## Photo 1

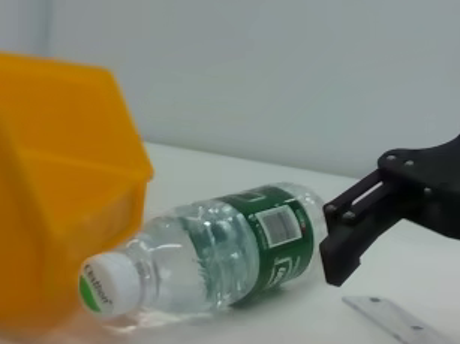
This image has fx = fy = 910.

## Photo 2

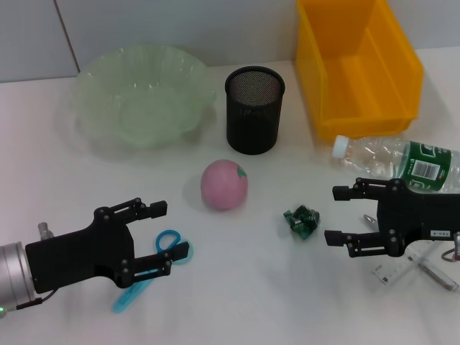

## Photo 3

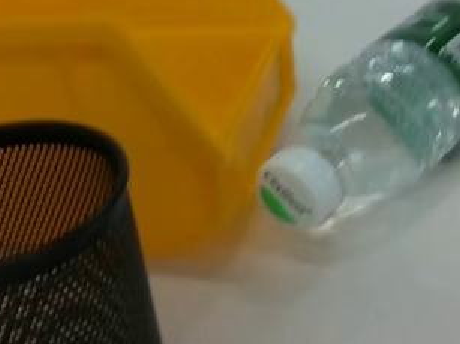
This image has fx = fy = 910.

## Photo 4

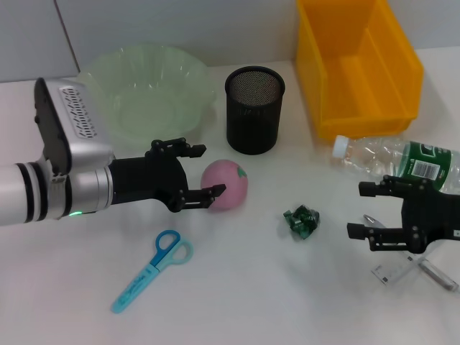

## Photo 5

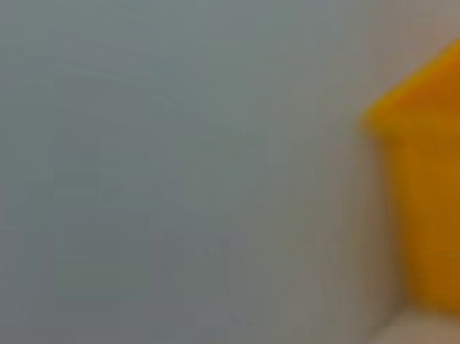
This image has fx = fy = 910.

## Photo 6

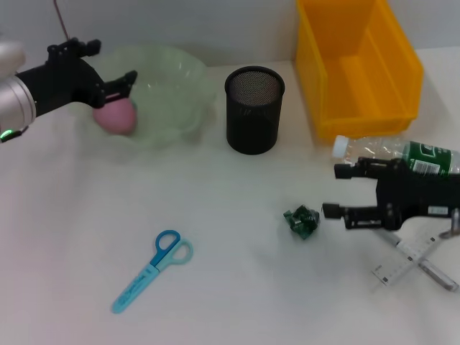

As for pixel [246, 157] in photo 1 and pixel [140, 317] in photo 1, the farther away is pixel [246, 157] in photo 1.
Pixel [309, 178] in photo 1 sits 83 cm from the camera.
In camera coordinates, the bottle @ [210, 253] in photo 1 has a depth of 49 cm.
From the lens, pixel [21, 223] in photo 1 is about 44 cm away.
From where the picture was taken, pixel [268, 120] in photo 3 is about 42 cm away.
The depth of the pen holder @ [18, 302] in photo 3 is 23 cm.
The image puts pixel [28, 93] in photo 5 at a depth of 33 cm.
